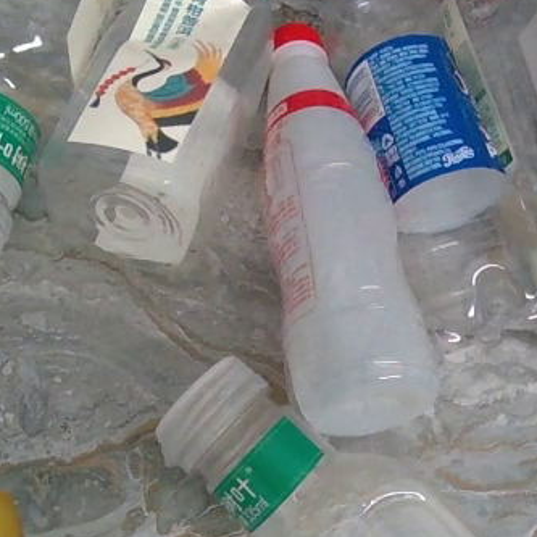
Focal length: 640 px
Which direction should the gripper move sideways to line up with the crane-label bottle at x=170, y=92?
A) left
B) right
A
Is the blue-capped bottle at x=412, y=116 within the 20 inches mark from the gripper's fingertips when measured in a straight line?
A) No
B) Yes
B
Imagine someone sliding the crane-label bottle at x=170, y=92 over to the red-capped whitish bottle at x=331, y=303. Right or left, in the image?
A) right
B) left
A
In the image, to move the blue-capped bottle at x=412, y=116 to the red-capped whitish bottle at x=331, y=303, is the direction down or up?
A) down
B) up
A
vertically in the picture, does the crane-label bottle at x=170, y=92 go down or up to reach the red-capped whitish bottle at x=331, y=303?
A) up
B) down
B
